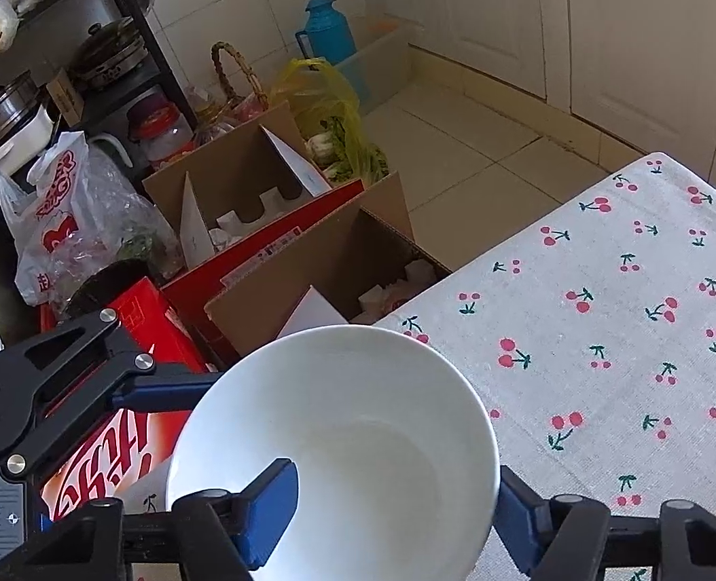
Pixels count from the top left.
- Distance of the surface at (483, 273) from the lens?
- Roughly 248 millimeters.
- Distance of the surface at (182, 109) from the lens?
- Roughly 1158 millimeters.
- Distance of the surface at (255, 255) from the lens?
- Roughly 657 millimeters.
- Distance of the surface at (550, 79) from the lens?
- Roughly 1064 millimeters.
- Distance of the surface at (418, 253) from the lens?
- Roughly 606 millimeters.
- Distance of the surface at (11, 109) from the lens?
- Roughly 905 millimeters.
